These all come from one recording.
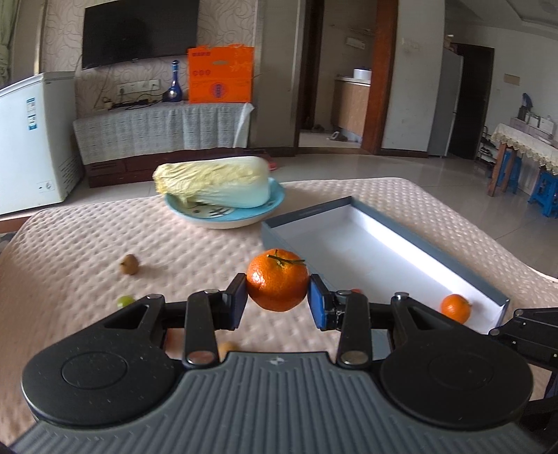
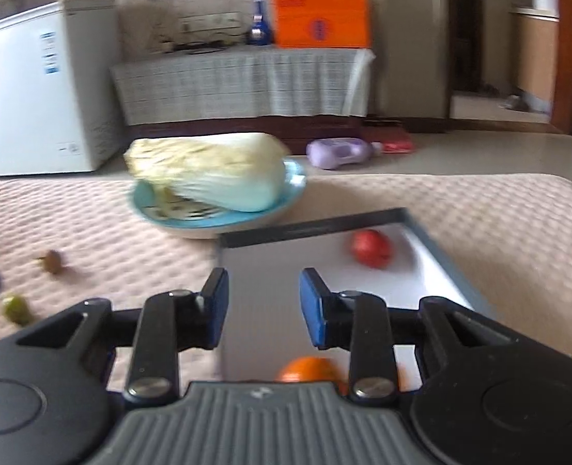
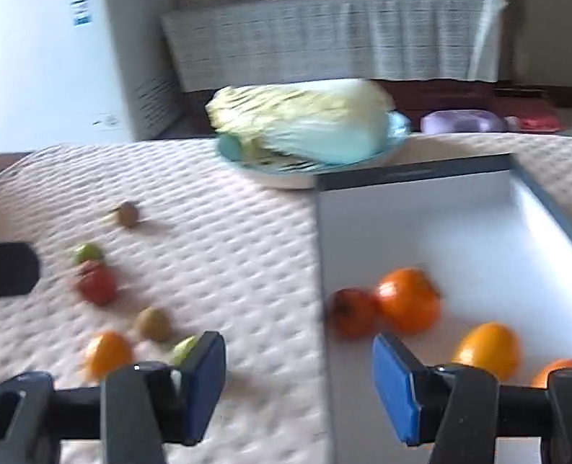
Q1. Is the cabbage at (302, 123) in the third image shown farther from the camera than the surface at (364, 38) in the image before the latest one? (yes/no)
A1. no

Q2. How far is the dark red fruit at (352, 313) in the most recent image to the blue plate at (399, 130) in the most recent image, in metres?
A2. 0.281 m

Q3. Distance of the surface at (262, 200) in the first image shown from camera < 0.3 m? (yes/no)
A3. no

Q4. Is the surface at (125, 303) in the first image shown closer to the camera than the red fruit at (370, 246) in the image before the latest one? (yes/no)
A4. yes

